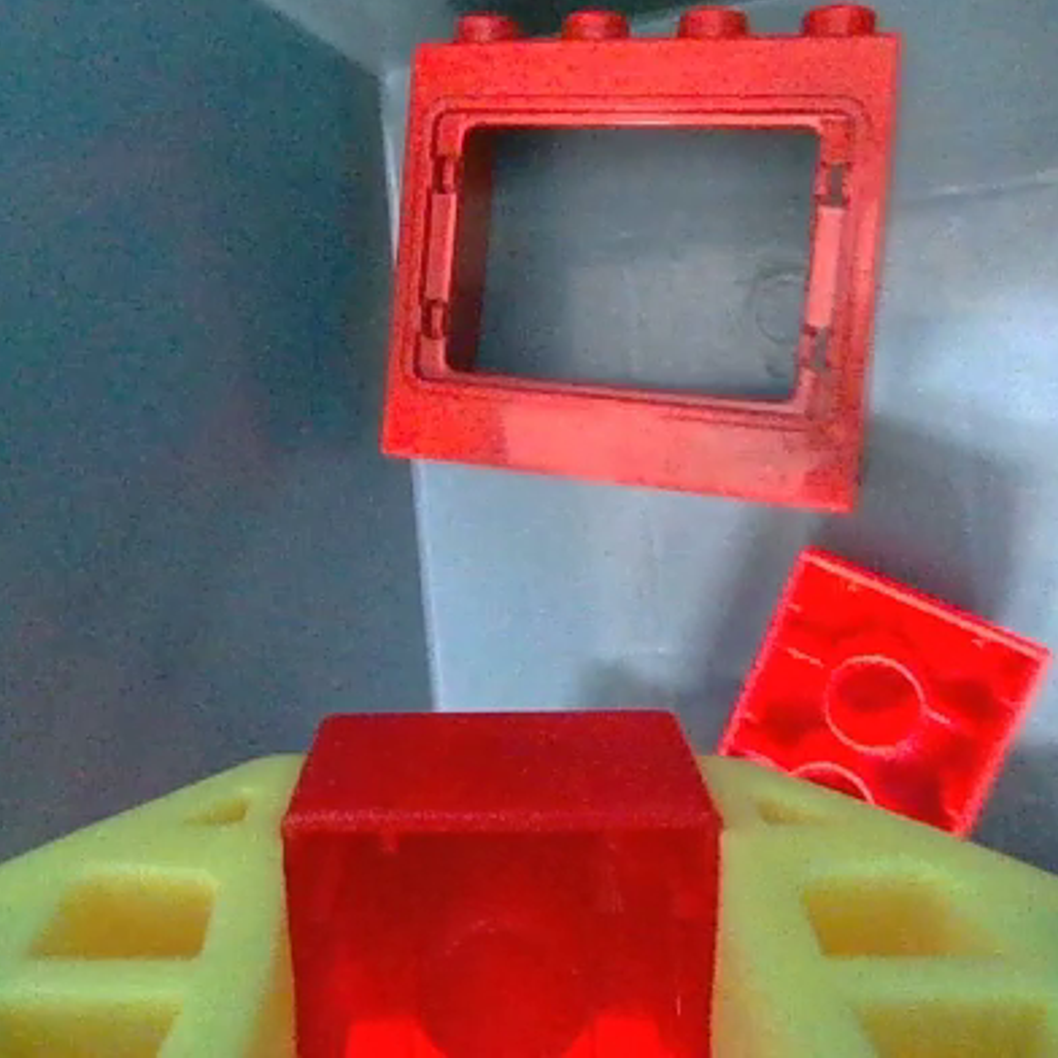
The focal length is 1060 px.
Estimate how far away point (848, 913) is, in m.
0.07
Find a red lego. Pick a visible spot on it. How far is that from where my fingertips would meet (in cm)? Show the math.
Where the fingertips would meet: pixel (505, 813), depth ≈ 9.3 cm
Red lego: pixel (500, 881), depth ≈ 7.2 cm
Forward = object depth − fingertip depth = 7.2 − 9.3 = -2.1 cm
Right of the fingertips ≈ -0.1 cm
Down from the fingertips ≈ -0.3 cm
Total distance = √(forward² + right² + down²) = √((-2.1)² + (-0.1)² + (-0.3)²) = 2.1 cm
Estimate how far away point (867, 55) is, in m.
0.12
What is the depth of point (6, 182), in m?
0.10
